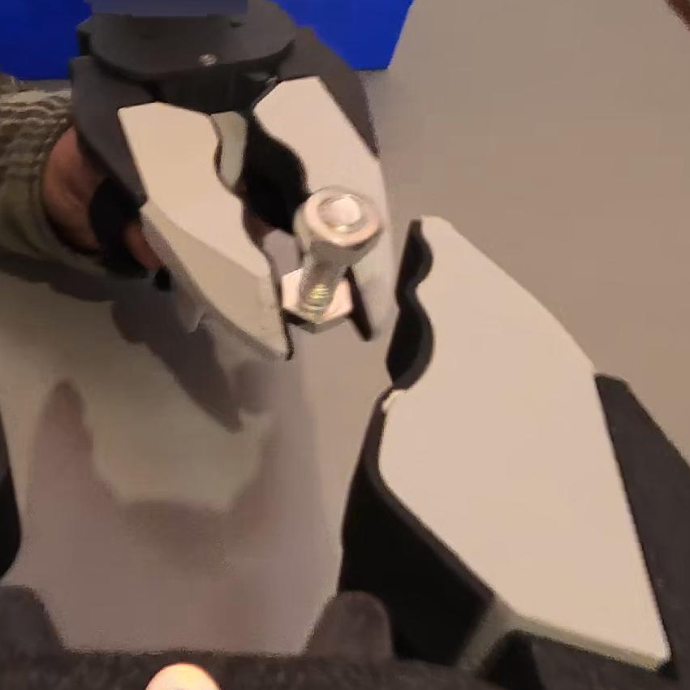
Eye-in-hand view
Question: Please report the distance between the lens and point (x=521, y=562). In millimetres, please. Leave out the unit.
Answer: 74

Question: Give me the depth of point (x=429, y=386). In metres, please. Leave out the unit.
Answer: 0.091

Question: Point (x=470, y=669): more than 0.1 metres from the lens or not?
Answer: no

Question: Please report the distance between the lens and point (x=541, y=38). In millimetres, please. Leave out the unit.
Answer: 479

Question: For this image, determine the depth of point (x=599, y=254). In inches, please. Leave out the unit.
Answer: 14.9

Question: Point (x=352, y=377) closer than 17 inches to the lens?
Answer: yes

